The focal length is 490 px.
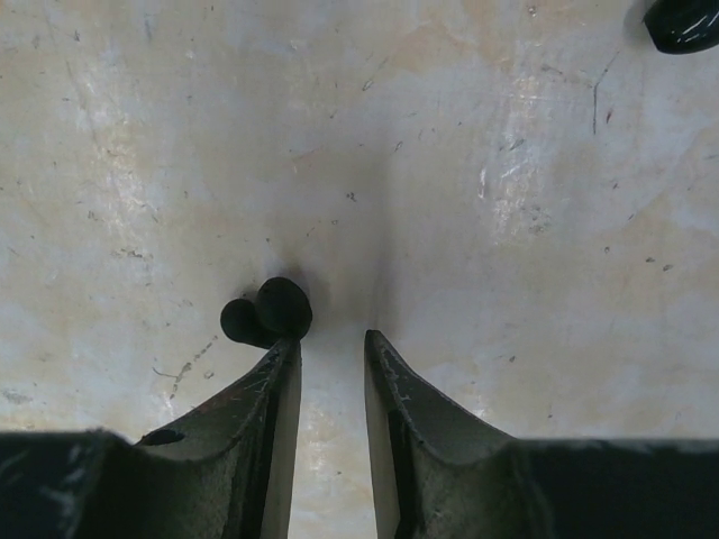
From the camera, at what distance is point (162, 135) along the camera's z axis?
0.428 feet

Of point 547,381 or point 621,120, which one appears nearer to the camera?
point 621,120

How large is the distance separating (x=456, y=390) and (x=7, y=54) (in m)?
0.161

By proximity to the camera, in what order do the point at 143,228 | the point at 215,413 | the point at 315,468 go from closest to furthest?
1. the point at 215,413
2. the point at 143,228
3. the point at 315,468

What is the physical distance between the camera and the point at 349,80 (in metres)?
0.123

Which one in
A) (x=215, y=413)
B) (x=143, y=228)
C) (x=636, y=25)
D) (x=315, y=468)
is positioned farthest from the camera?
(x=315, y=468)

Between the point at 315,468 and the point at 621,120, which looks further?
the point at 315,468

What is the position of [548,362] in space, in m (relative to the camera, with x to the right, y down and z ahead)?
(0.059, 0.029, 0.153)

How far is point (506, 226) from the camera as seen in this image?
0.447 ft

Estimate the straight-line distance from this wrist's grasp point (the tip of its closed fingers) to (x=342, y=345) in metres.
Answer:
0.007

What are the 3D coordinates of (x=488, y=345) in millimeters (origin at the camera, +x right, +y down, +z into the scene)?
(40, 24, 152)

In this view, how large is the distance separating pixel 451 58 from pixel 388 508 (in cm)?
10.2

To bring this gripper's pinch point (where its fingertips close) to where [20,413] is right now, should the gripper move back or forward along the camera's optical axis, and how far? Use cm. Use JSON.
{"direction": "forward", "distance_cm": 2.4}

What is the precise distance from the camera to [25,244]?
0.146 m

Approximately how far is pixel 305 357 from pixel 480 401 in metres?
0.059

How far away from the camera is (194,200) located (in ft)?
0.451

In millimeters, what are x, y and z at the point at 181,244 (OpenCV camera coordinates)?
(-53, -8, 143)

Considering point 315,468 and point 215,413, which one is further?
point 315,468

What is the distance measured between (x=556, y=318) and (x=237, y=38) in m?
0.118

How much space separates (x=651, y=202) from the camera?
5.19 inches

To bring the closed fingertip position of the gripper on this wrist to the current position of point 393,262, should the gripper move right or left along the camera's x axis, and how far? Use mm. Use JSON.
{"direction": "right", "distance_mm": 18}

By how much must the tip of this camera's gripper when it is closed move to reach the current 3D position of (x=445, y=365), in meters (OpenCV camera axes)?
(0.036, 0.009, 0.007)

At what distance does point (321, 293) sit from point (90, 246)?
0.236 feet

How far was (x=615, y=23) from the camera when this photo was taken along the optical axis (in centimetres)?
11.6

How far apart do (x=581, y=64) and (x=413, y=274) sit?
0.225 feet

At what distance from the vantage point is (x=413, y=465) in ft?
0.203

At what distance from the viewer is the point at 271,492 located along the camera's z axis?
0.089m
